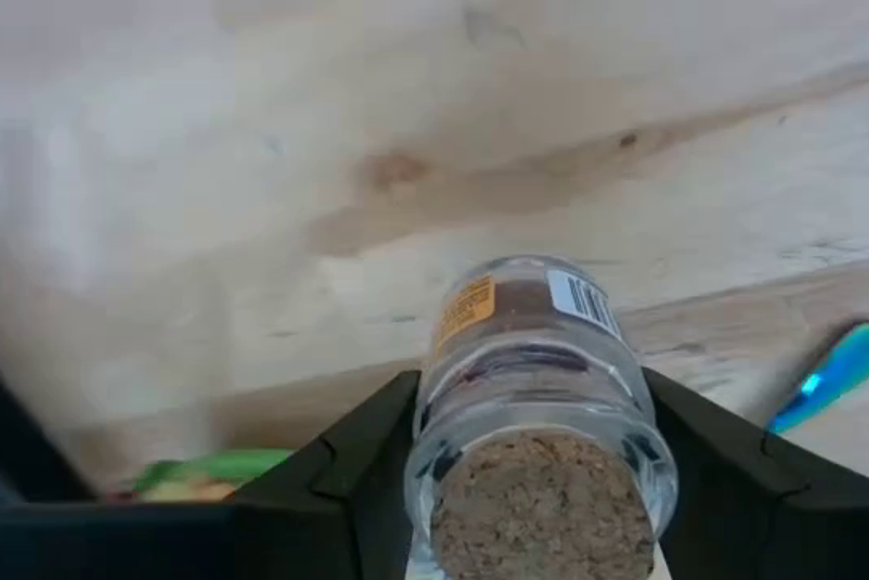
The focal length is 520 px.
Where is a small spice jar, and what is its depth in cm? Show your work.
Pixel: (533, 369)
Edges: (416, 421), (647, 388)
Span in the image = sqrt((647 - 416)^2 + (421 - 388)^2) = 233 px
Real span ≈ 3.7 cm
Depth = focal length * real span / span in the image = 520 * 3.7 / 233 = 8.3 cm
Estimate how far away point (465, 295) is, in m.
0.111
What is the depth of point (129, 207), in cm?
15.1
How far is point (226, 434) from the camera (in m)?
0.188
